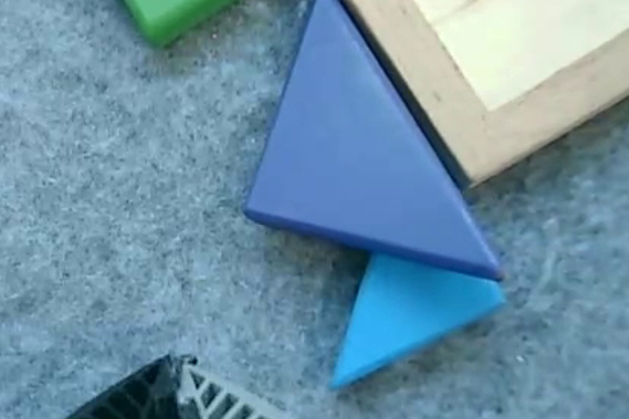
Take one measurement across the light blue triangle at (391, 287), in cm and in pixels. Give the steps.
Physical span ≈ 1.8 cm
Edges: (375, 254), (421, 345)
Span in pixels = √((421 − 375)² + (345 − 254)²) = 102 px
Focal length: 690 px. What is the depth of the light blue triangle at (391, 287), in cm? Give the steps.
Depth = focal length × physical span ÷ span in pixels = 690 × 1.8 ÷ 102 = 12.2 cm
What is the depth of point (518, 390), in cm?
12.6
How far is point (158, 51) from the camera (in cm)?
14.3
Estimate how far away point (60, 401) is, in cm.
14.0
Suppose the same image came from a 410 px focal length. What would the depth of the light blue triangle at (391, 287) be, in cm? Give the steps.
Depth = focal length × physical span ÷ span in pixels = 410 × 1.8 ÷ 102 = 7.2 cm
